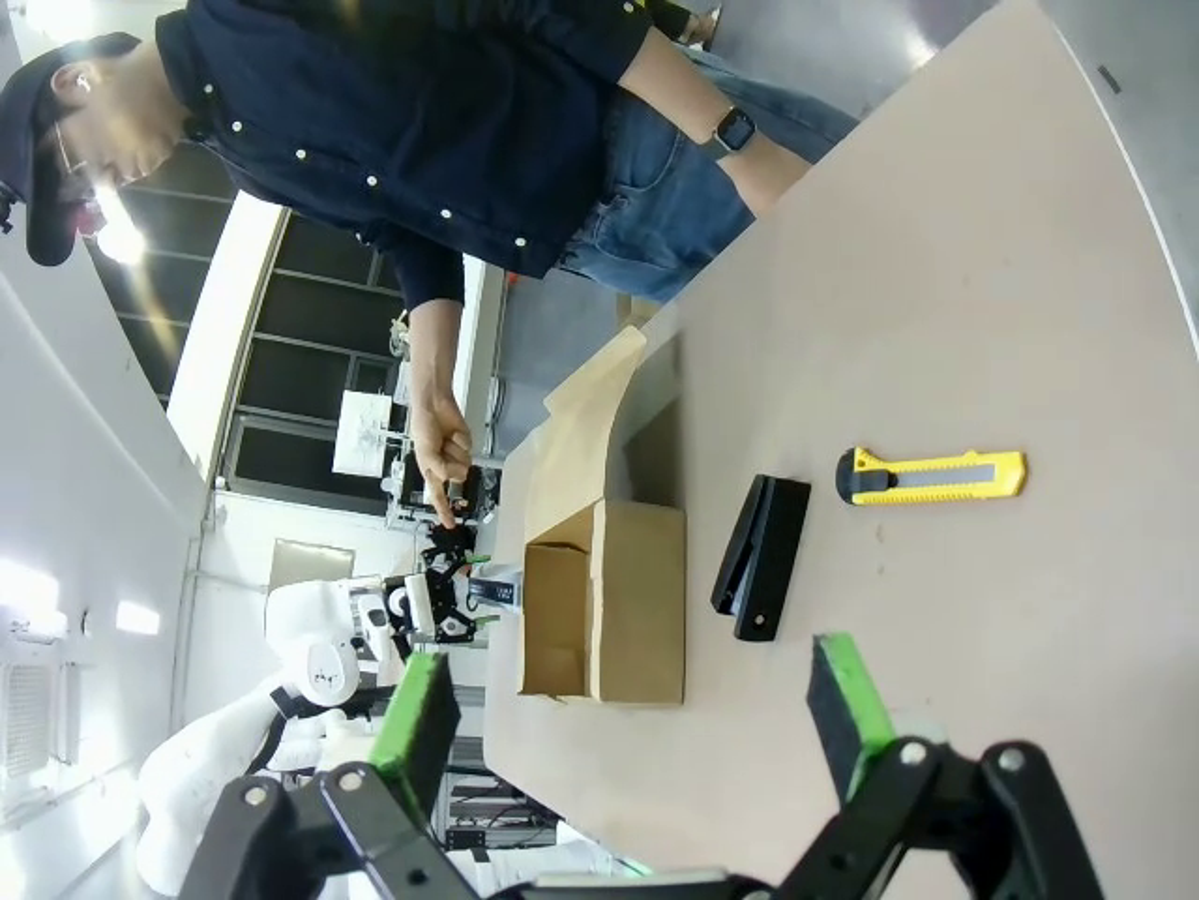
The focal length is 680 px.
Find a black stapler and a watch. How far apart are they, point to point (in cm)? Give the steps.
Black stapler: pixel (763, 544), depth ≈ 46.6 cm
Watch: pixel (735, 132), depth ≈ 63.0 cm
Difference in the image plane ≈ 39.9 cm
Depth difference = 63.0 - 46.6 = 16.4 cm
Straight-line distance = √(difference in the image plane² + depth difference²) = √(39.9² + 16.4²) = 43.1 cm
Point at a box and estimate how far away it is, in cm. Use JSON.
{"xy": [606, 610], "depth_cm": 57.6}
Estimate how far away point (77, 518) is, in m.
2.702
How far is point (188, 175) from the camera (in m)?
5.497
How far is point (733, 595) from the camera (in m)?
0.501
